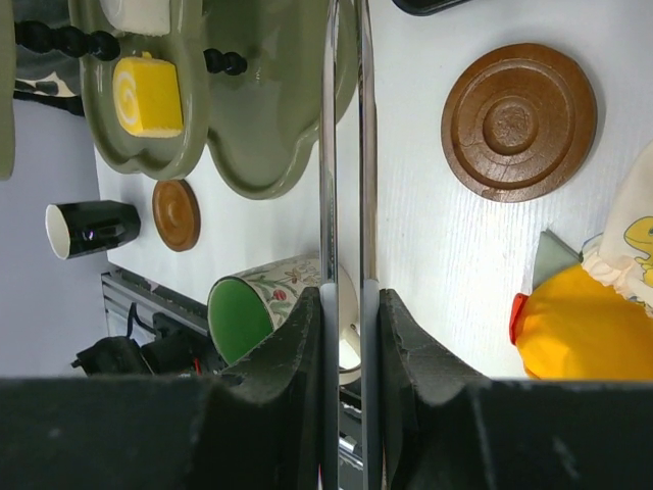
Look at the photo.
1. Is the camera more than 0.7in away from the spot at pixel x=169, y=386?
yes
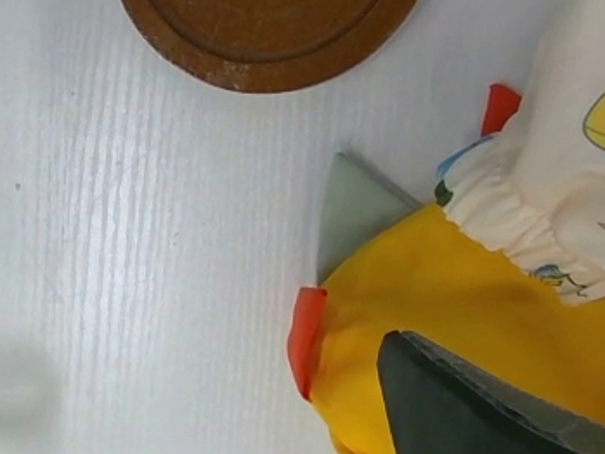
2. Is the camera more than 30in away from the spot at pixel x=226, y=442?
no
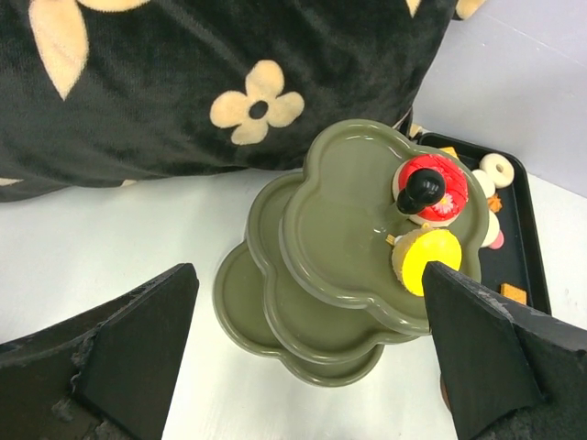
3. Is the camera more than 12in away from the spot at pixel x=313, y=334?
yes
